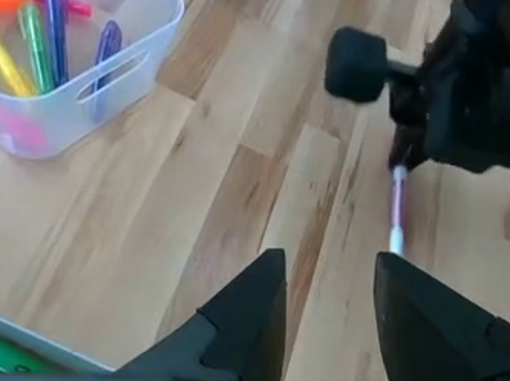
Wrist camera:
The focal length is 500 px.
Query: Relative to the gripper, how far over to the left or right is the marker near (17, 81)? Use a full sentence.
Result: The lateral shift required before the jaws line up with the marker near (17, 81) is 19.8 cm left.
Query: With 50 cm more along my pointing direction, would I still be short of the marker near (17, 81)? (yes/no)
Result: no
